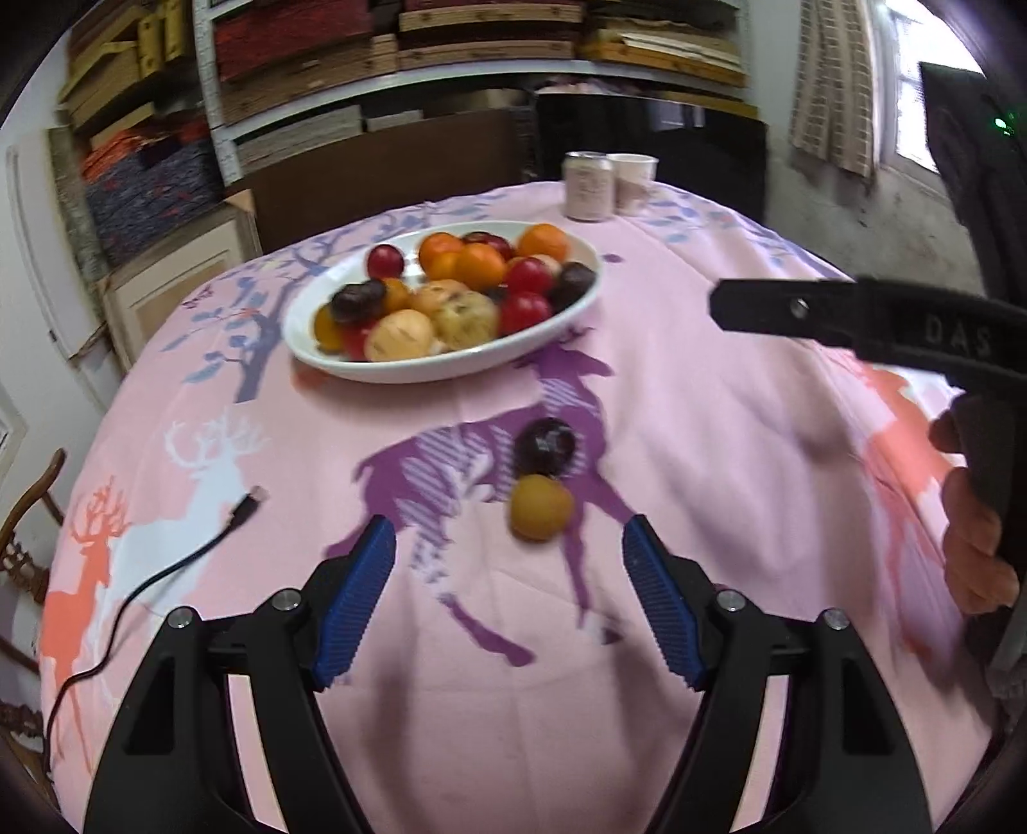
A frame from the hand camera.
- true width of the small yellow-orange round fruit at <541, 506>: 2.8 centimeters
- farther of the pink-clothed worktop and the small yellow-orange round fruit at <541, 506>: The pink-clothed worktop
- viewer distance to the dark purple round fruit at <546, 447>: 17.5 centimeters
